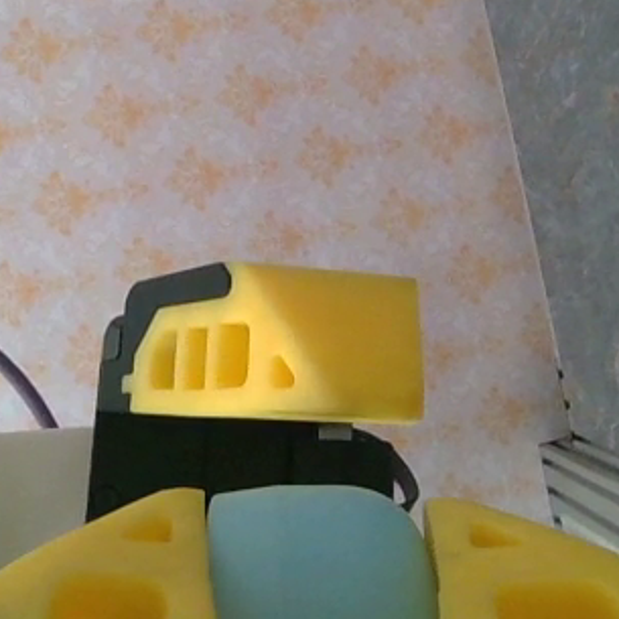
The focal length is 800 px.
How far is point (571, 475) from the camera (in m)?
0.72
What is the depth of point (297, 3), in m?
0.77
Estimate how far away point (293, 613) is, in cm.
6.9
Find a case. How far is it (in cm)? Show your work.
Location: (317, 583)
Edges: (216, 604), (435, 604)
Apparent size = 435 − 216 = 219 px
Actual size ≈ 2.0 cm
Distance from the camera = focal length × actual size ÷ apparent size = 800 × 2.0 ÷ 219 = 7.3 cm
